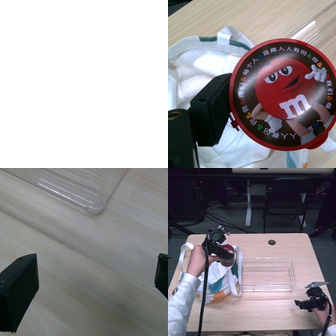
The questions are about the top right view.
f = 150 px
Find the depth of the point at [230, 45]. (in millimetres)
approximately 282 millimetres

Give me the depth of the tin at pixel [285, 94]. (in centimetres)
approximately 8.4 centimetres

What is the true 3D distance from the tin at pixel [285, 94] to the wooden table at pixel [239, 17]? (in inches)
approximately 13.4 inches

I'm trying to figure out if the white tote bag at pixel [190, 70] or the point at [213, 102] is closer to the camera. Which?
the point at [213, 102]

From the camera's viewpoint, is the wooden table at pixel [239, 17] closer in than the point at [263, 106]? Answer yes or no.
no

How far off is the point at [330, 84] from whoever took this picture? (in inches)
approximately 3.3 inches

